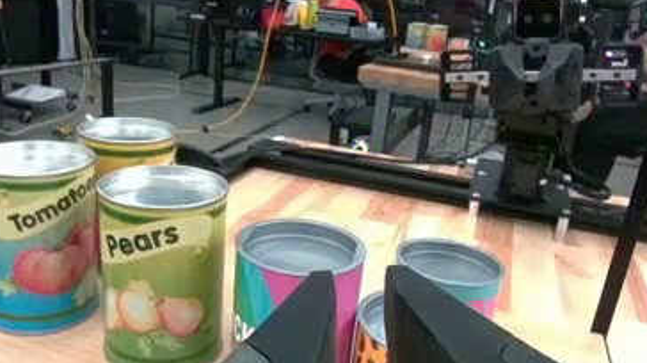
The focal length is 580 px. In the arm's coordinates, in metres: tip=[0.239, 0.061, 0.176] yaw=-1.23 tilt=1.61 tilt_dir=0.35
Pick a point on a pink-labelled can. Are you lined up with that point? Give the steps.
Pink-labelled can: at (288, 248)
Spot straight below the gripper: below the image
Gap right in the image ~ -0.012 m
Gap up in the image ~ 0.182 m
Image right, in the arm's axes = (cos(yaw), sin(yaw)) = (cos(-1.23), sin(-1.23)) = (0.334, -0.942)
Image up, in the arm's axes = (-sin(yaw), cos(yaw)) = (0.942, 0.334)
Move = gap right * image right + gap up * image up = -0.012 * (0.334, -0.942) + 0.182 * (0.942, 0.334) = (0.167, 0.072) m
Target = tip + move = (0.239, 0.061) + (0.167, 0.072) = (0.406, 0.133) m
Distance to move = sqrt(0.167**2 + 0.072**2) = 0.182 m
Lined up (within 0.02 m)? 0.182 >= 0.02, so no
